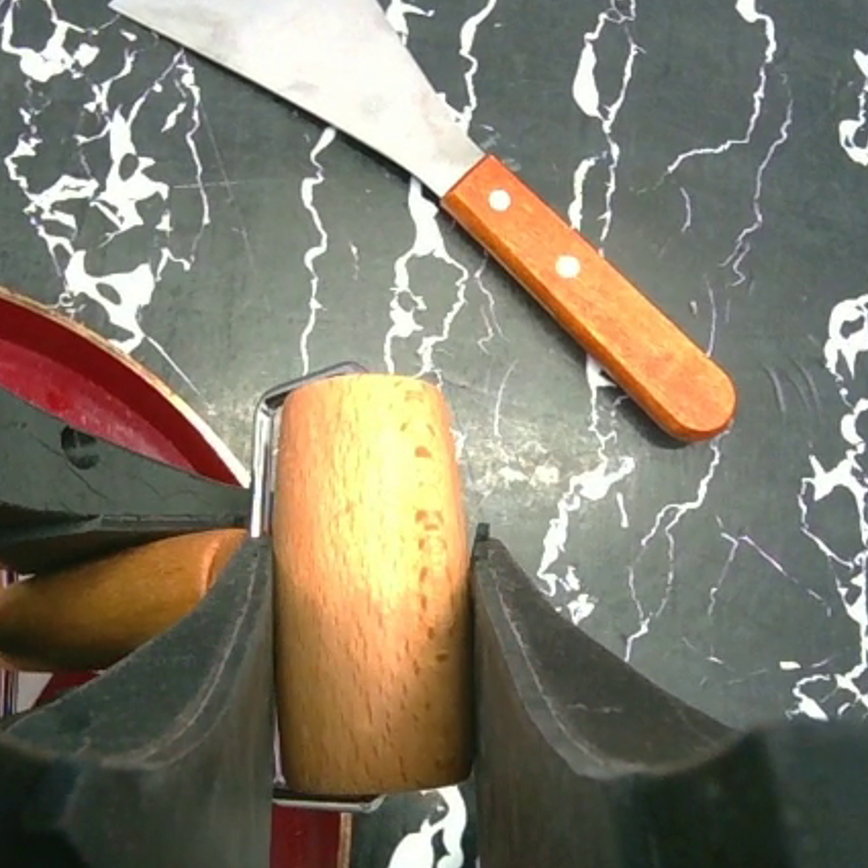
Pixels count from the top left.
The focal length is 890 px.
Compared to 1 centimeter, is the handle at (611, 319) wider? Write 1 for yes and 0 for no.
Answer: 1
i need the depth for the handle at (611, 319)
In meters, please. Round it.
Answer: approx. 0.28 meters
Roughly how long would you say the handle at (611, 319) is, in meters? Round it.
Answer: approx. 0.11 meters
